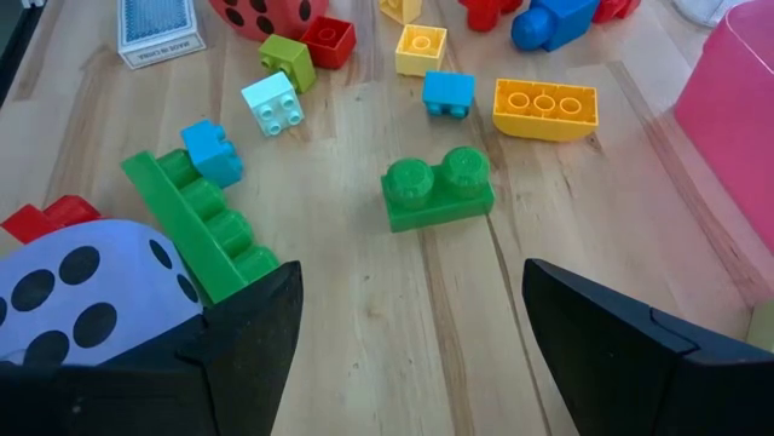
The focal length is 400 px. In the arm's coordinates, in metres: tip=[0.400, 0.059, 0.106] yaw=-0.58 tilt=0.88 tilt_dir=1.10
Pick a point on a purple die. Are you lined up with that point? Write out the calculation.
Purple die: pixel (98, 291)
Spot straight below the gripper: (435, 357)
Offset right in the image ≈ -0.129 m
Offset up in the image ≈ 0.013 m
Image right, in the arm's axes = (cos(yaw), sin(yaw)) = (cos(-0.58), sin(-0.58)) = (0.836, -0.548)
Image up, in the arm's axes = (-sin(yaw), cos(yaw)) = (0.548, 0.836)
Move = offset right × image right + offset up × image up = -0.129 × (0.836, -0.548) + 0.013 × (0.548, 0.836) = (-0.101, 0.082) m
New position = tip + move = (0.400, 0.059) + (-0.101, 0.082) = (0.299, 0.141) m
Length of the move = √((-0.101)² + 0.082²) = 0.130 m
Lined up (within 0.02 m)? 0.130 ≥ 0.02, so no
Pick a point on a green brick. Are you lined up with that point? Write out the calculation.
Green brick: pixel (439, 194)
Spot straight below the gripper: (435, 357)
Offset right in the image ≈ 0.008 m
Offset up in the image ≈ 0.086 m
Image right, in the arm's axes = (cos(yaw), sin(yaw)) = (cos(-0.58), sin(-0.58)) = (0.836, -0.548)
Image up, in the arm's axes = (-sin(yaw), cos(yaw)) = (0.548, 0.836)
Move = offset right × image right + offset up × image up = 0.008 × (0.836, -0.548) + 0.086 × (0.548, 0.836) = (0.054, 0.068) m
New position = tip + move = (0.400, 0.059) + (0.054, 0.068) = (0.454, 0.127) m
Length of the move = √(0.054² + 0.068²) = 0.087 m
Lined up (within 0.02 m)? 0.087 ≥ 0.02, so no
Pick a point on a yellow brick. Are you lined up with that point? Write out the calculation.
Yellow brick: pixel (544, 110)
Spot straight below the gripper: (435, 357)
Offset right in the image ≈ 0.079 m
Offset up in the image ≈ 0.145 m
Image right, in the arm's axes = (cos(yaw), sin(yaw)) = (cos(-0.58), sin(-0.58)) = (0.836, -0.548)
Image up, in the arm's axes = (-sin(yaw), cos(yaw)) = (0.548, 0.836)
Move = offset right × image right + offset up × image up = 0.079 × (0.836, -0.548) + 0.145 × (0.548, 0.836) = (0.146, 0.078) m
New position = tip + move = (0.400, 0.059) + (0.146, 0.078) = (0.546, 0.137) m
Length of the move = √(0.146² + 0.078²) = 0.166 m
Lined up (within 0.02 m)? 0.166 ≥ 0.02, so no
